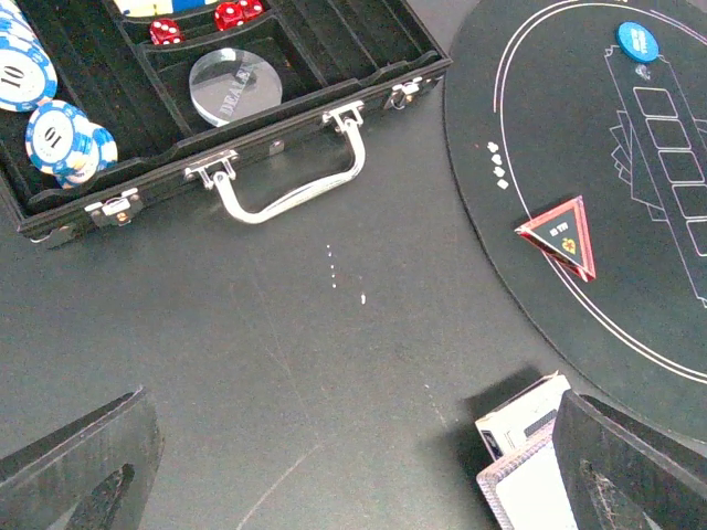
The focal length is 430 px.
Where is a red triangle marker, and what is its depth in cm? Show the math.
Location: (558, 232)
Edge pixels: (547, 212), (579, 276)
Apparent span = sqrt((579 - 547)**2 + (276 - 212)**2) = 72 px
Actual span ~ 5.4 cm
Distance from the camera = focal length * actual span / apparent span = 430 * 5.4 / 72 = 32.2 cm
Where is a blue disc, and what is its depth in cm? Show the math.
Location: (636, 41)
Edge pixels: (620, 25), (654, 60)
Apparent span = sqrt((654 - 620)**2 + (60 - 25)**2) = 49 px
Actual span ~ 5.0 cm
Distance from the camera = focal length * actual span / apparent span = 430 * 5.0 / 49 = 43.9 cm
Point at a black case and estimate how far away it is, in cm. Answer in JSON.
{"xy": [349, 60], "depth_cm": 32.2}
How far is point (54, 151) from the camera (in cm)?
23.2
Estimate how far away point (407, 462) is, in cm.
25.5
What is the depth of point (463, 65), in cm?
36.6
